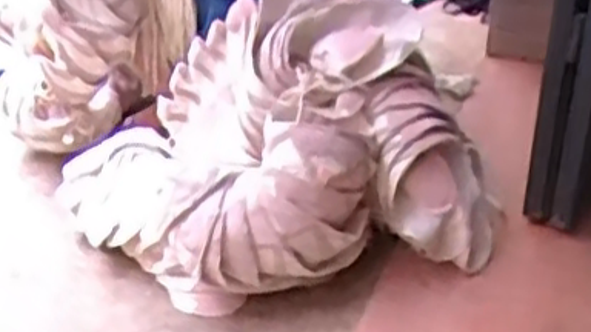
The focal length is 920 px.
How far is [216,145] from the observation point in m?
1.53

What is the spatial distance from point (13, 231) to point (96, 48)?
39.3 centimetres

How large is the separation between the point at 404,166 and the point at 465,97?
70.1cm

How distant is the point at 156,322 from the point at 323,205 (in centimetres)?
32.8

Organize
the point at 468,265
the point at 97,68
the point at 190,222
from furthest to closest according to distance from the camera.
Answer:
the point at 97,68, the point at 468,265, the point at 190,222

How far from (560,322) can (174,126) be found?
0.70 m

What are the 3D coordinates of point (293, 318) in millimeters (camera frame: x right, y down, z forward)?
(-4, 238, 1429)

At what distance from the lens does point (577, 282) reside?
4.648ft

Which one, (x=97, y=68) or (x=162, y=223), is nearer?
(x=162, y=223)

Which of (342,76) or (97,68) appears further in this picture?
(97,68)

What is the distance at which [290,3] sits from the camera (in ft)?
5.13

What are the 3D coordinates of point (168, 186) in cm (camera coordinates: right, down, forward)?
(-18.8, 3.1, 135.9)

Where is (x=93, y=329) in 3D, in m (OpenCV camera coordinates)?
(-0.310, 0.251, 1.408)

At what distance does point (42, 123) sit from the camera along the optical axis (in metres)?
1.75

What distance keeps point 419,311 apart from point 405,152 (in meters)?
0.25

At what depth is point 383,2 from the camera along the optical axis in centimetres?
154.0

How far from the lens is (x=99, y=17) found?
164.2 cm

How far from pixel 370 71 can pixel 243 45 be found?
9.13 inches

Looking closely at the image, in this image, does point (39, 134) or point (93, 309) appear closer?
point (93, 309)

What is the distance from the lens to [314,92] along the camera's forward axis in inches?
58.36

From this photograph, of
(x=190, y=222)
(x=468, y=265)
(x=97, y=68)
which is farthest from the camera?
(x=97, y=68)

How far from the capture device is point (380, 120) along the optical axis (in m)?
1.48

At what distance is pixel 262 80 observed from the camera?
1442 mm
